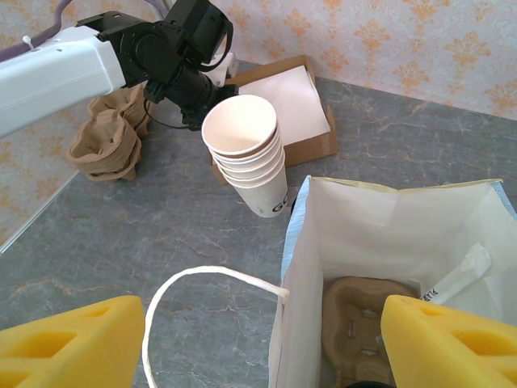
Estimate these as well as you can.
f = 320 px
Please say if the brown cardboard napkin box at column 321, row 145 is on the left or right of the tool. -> right
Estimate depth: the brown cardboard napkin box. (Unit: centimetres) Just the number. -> 50.3
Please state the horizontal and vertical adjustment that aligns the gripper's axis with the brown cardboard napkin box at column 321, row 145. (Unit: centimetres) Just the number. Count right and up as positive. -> (9.5, -8.2)
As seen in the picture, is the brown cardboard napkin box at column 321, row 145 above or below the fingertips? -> above
